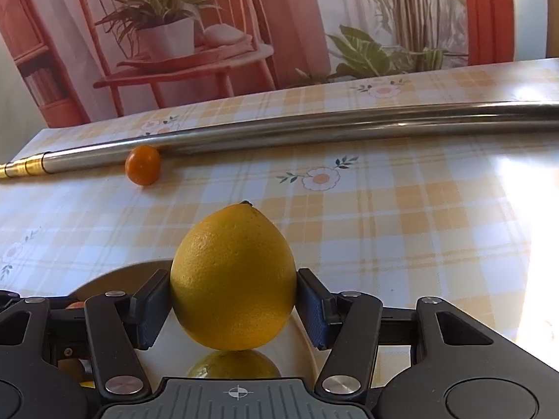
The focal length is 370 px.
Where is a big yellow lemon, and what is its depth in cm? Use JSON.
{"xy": [234, 280], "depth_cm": 11.8}
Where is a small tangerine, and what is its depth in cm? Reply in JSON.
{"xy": [142, 166], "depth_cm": 34.7}
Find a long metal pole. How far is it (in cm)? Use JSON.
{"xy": [350, 129], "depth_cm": 30.7}
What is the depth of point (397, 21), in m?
0.581
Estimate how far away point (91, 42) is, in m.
0.796
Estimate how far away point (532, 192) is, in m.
0.208
